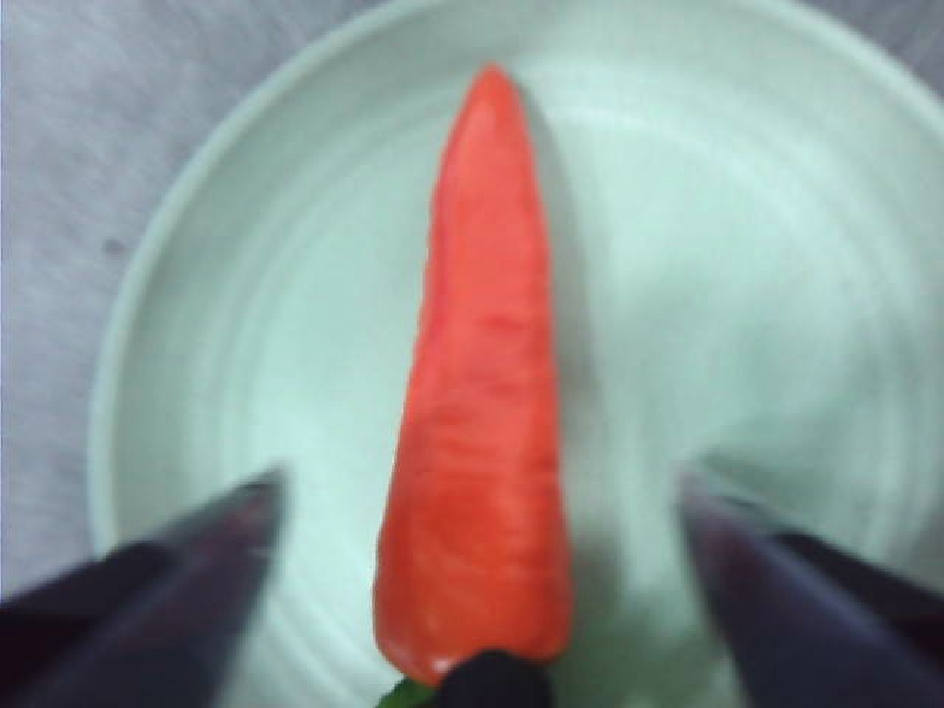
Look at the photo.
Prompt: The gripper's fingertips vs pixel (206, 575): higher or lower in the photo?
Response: Higher

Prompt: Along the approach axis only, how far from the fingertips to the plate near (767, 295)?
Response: Roughly 3.1 centimetres

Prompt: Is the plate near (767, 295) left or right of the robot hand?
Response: Right

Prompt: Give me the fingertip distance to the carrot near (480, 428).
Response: Roughly 1.5 centimetres

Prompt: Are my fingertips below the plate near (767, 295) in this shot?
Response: Yes

